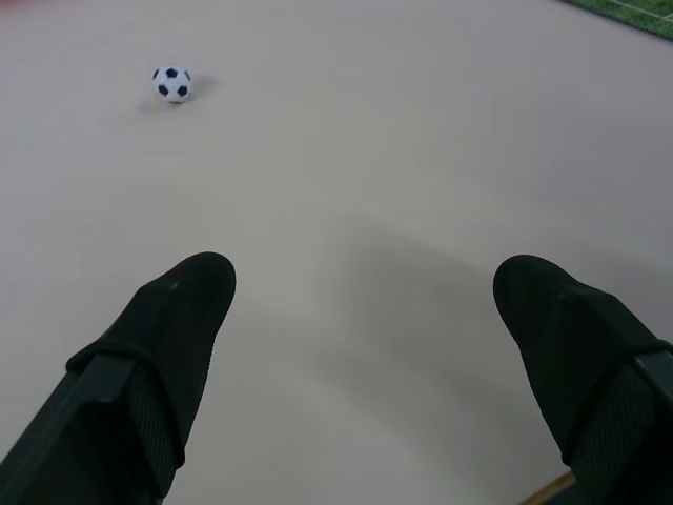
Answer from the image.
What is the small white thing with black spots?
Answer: It is a miniature soccer ball.
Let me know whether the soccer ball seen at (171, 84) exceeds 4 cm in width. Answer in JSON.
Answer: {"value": false}
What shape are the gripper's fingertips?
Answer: The gripper's fingertips are rounded.
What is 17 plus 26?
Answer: 17 plus 26 is 43.
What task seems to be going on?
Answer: The open gripper may be about to pick something up, but the exact task isn't clear.
